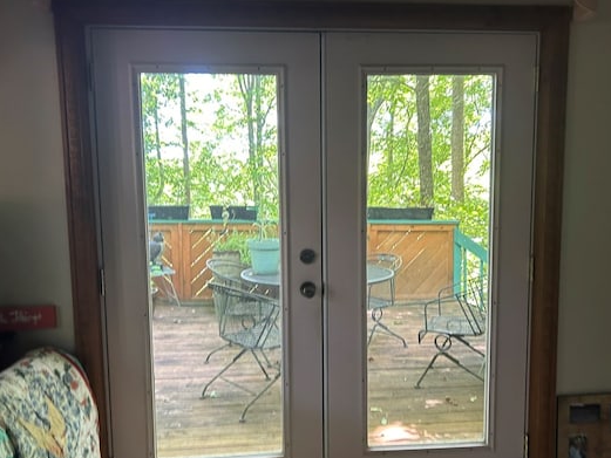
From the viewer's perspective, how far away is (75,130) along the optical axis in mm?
1792

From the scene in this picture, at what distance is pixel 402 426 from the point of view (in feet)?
6.71

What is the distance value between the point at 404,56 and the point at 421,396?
1310 millimetres

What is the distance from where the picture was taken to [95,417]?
1783 mm

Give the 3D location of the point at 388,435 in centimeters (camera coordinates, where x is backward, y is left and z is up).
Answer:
(-204, -33, -82)

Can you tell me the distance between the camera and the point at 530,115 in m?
1.92

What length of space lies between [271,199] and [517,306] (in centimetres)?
104

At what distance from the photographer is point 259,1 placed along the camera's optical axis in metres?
1.81

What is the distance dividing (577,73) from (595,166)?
1.16 ft

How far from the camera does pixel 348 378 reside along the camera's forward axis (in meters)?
1.99

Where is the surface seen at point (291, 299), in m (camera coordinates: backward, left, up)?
(-1.95, 0.05, -0.27)

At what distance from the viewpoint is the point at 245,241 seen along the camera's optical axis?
6.32ft

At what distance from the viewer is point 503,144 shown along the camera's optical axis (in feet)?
6.33

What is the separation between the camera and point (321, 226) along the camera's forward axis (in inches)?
75.9

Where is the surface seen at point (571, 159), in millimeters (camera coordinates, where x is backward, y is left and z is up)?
(-1927, -995, 258)

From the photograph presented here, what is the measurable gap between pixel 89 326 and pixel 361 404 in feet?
3.46

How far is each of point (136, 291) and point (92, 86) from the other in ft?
2.42

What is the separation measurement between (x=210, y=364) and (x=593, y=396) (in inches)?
59.3
